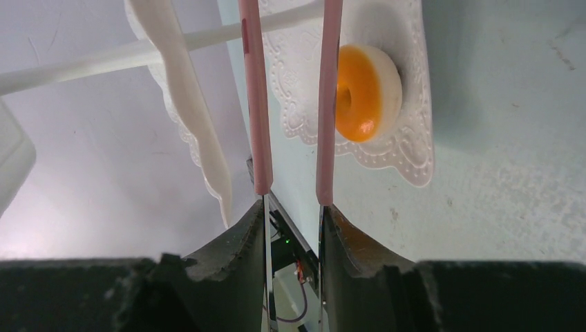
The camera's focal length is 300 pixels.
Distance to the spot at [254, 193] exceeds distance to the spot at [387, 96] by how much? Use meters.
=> about 0.774 m
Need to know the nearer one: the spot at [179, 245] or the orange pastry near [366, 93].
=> the orange pastry near [366, 93]
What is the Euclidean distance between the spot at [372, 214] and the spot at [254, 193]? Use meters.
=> about 0.685 m
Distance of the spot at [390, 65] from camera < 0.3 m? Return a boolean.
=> true
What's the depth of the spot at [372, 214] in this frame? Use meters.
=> about 0.302 m
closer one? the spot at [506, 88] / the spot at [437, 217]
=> the spot at [506, 88]
